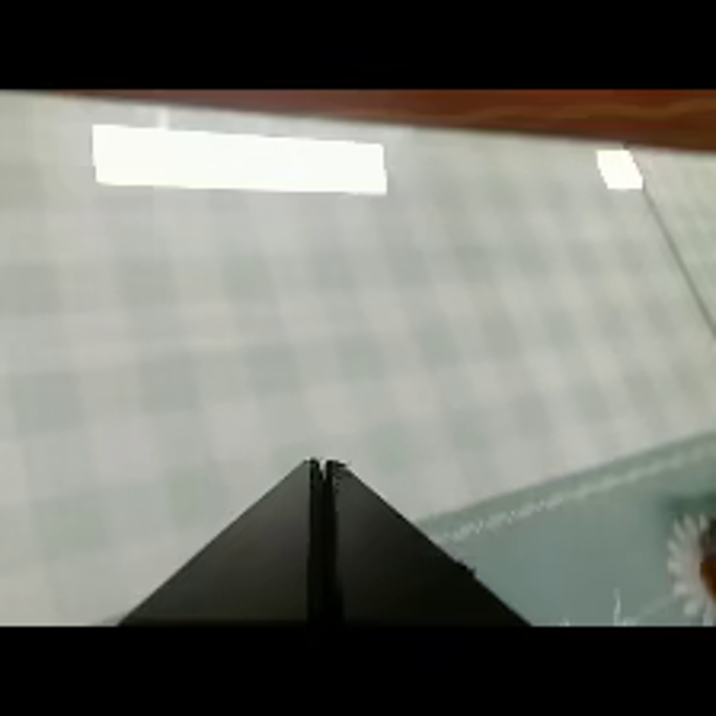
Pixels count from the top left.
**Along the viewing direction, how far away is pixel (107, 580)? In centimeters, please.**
Around 44.3 cm.

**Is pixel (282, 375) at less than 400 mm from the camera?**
No.

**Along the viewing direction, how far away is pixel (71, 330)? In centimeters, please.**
Close to 48.2 cm.

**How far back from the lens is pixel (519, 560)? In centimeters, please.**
That's 59.3 cm.

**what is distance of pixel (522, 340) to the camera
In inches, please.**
About 26.7 in from the camera.

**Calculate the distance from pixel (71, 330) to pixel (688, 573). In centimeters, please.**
It comes to 55.7 cm.

